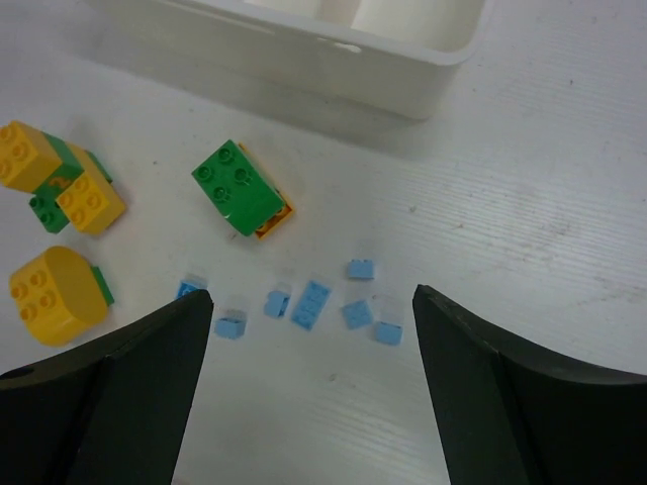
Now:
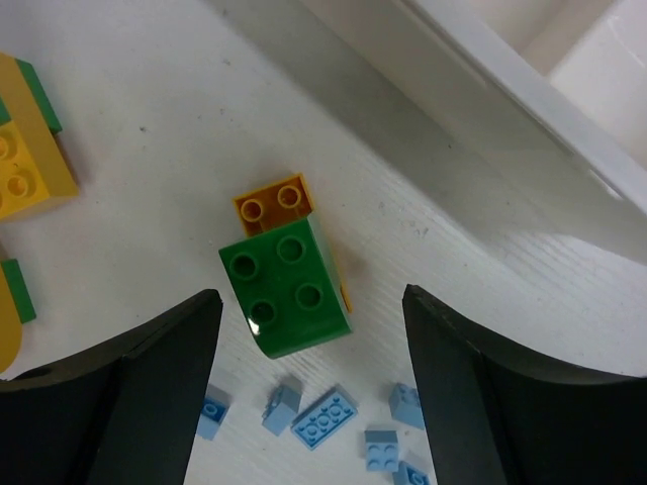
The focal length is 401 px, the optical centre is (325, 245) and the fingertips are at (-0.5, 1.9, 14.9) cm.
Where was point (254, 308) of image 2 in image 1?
[214, 191]
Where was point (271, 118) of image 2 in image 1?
[221, 129]
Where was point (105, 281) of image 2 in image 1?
[151, 261]
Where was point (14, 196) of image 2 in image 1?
[90, 207]
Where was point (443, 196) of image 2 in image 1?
[334, 130]
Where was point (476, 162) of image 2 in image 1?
[343, 102]
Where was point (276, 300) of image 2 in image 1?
[225, 184]
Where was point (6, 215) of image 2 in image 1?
[87, 224]
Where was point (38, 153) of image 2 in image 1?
[100, 185]
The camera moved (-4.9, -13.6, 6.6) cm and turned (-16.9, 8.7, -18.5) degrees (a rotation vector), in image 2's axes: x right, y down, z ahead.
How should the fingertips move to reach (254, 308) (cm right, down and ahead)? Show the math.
In image 1: (214, 191)
Lens distortion: small
Corrected for the turn = (214, 191) rotated by (16.9, -8.7, 18.5) degrees = (178, 6)
Shift in y = 6 − 308 = -302 px
Pixels from centre = 6 − 245 = -239 px
Depth = (focal length × move down − pixels from centre × move ahead) ÷ shift = (401 × (-13.6) − (-239) × 6.6) ÷ (-302) = (-5453.6 − (-1577.4)) ÷ (-302) = -3876.2 ÷ (-302) = 12.8 cm
Right of the camera = (x − centre x) × depth ÷ focal length = (254 − 325) × 12.8 ÷ 401 = -2.3 cm
Down from the camera = (y − centre y) × depth ÷ focal length = (308 − 245) × 12.8 ÷ 401 = 2.0 cm
From the fingertips = (right, down, depth) − fingertips = (-2.3, 2.0, 12.8) − (-0.5, 1.9, 14.9) = (-1.8, 0.1, -2.1) cm
Would closing now pinch that exact spot? maybe
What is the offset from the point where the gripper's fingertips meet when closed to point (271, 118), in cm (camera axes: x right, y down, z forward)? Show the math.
In image 1: (221, 129)
Lens distortion: small
Corrected for the turn = (221, 129) rotated by (16.9, -8.7, 18.5) degrees = (205, -71)
Shift in y = -71 − 118 = -189 px
Pixels from centre = -71 − 245 = -316 px
Depth = (focal length × move down − pixels from centre × move ahead) ÷ shift = (401 × (-13.6) − (-316) × 6.6) ÷ (-189) = (-5453.6 − (-2085.6)) ÷ (-189) = -3368 ÷ (-189) = 17.8 cm
Right of the camera = (x − centre x) × depth ÷ focal length = (271 − 325) × 17.8 ÷ 401 = -2.4 cm
Down from the camera = (y − centre y) × depth ÷ focal length = (118 − 245) × 17.8 ÷ 401 = -5.6 cm
From the fingertips = (right, down, depth) − fingertips = (-2.4, -5.6, 17.8) − (-0.5, 1.9, 14.9) = (-1.9, -7.5, 2.9) cm
Would closing now pinch that exact spot? no
